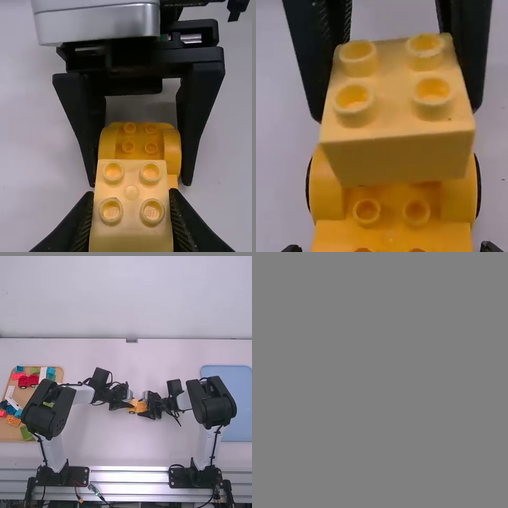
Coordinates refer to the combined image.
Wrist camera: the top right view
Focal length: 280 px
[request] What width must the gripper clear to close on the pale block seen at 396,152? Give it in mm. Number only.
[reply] 32
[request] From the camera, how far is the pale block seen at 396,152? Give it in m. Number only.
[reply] 0.060
